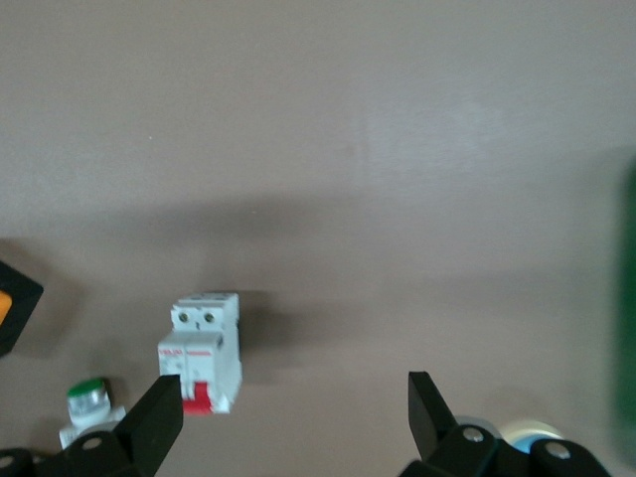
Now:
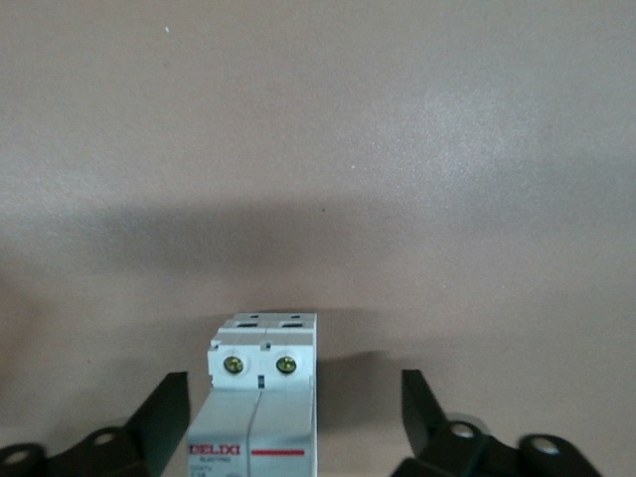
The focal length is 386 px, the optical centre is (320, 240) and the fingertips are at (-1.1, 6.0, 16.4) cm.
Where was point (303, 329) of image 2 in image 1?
[222, 300]
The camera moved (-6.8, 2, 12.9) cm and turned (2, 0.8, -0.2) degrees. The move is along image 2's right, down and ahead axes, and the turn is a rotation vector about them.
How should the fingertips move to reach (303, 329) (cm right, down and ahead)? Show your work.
Match in image 1: (222, 300)
Lens distortion: small
With the camera's turn undone = (222, 300) rotated by (-2, -0.8, 0.2) degrees = (215, 314)
Parallax in x = 215 − 303 = -88 px
Pixels from centre = 215 − 320 = -105 px
Depth = (focal length × move right − pixels from centre × move ahead) ÷ parallax = (386 × (-6.8) − (-105) × 12.9) ÷ (-88) = (-2624.8 − (-1354.5)) ÷ (-88) = -1270.3 ÷ (-88) = 14.4 cm
Right of the camera = (x − centre x) × depth ÷ focal length = (303 − 320) × 14.4 ÷ 386 = -0.6 cm
Down from the camera = (y − centre y) × depth ÷ focal length = (329 − 240) × 14.4 ÷ 386 = 3.3 cm
From the fingertips = (right, down, depth) − fingertips = (-0.6, 3.3, 14.4) − (-1.1, 6.0, 16.4) = (0.5, -2.7, -2.0) cm
Would closing now pinch that exact spot? no
